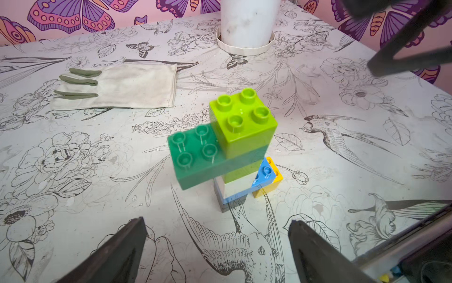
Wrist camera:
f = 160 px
I need the offset from my fingertips to the lime brick at 244,122 along my own left/right, up/down and forward/back axes.
Answer:
right: 15 millimeters; up: 55 millimeters; forward: 24 millimeters
